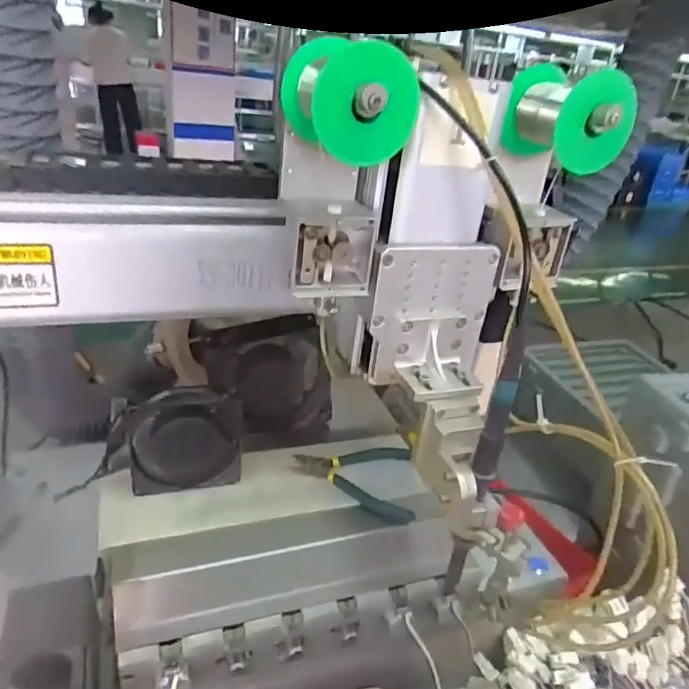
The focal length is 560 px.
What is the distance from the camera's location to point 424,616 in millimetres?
485

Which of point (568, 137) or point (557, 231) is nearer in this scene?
point (568, 137)

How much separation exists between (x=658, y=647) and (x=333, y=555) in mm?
309

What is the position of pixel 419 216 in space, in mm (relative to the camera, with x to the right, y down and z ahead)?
(57, -97, 425)

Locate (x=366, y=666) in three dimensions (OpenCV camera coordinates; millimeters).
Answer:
(18, 261, 455)

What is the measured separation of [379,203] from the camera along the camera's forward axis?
0.428 metres

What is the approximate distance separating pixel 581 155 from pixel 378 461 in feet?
1.083

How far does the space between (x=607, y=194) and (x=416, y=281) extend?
1.640 ft

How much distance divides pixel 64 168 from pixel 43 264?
8.7cm

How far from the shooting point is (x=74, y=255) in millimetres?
422

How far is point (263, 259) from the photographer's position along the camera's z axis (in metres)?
0.467

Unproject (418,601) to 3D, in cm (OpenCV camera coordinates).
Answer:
(6.4, 22.2, 48.5)

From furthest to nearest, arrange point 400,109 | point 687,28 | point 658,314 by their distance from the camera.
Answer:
1. point 658,314
2. point 687,28
3. point 400,109

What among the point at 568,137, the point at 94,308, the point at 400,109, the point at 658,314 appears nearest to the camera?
the point at 400,109

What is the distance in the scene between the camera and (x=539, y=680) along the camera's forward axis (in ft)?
1.710

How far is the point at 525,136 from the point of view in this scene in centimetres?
44.2

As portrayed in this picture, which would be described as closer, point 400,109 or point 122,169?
point 400,109

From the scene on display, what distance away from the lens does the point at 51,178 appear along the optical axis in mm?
437

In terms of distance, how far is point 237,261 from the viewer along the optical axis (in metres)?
0.462

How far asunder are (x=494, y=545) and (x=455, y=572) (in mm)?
65

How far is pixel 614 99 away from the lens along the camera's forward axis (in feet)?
1.249

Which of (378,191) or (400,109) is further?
(378,191)

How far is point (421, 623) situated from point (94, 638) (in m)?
0.263
